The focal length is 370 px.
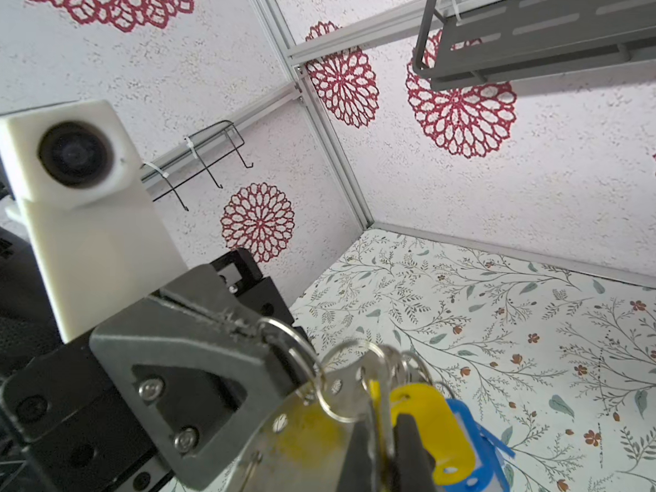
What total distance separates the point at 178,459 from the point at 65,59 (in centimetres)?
69.9

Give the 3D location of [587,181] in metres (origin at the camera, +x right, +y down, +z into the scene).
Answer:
(0.386, -0.089, 0.495)

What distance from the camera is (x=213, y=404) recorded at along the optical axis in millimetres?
148

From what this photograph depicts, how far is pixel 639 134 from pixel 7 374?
60.7 cm

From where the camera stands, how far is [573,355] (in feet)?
1.50

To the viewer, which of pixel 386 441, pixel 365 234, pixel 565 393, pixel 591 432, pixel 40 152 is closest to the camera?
pixel 386 441

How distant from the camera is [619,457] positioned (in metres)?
0.36

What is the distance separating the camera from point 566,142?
48.5cm

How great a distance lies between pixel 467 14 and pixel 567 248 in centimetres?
39.2

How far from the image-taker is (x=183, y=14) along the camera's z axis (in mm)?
713

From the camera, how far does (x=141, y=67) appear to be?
0.69 meters

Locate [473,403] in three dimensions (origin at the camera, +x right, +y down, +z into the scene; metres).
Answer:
(0.198, 0.197, 0.486)

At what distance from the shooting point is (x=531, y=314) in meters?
0.54

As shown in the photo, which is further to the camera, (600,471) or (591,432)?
(591,432)

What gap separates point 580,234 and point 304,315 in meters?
0.55

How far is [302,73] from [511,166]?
1.638 feet

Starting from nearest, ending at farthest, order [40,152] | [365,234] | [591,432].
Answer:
[40,152] < [591,432] < [365,234]

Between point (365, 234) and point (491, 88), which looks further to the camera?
point (365, 234)

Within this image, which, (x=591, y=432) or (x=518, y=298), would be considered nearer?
(x=591, y=432)

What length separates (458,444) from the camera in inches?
4.58

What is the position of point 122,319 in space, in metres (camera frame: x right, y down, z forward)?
(-0.068, 0.023, 0.143)

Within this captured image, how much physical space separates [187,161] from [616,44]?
68.5cm

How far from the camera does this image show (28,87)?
0.63 m
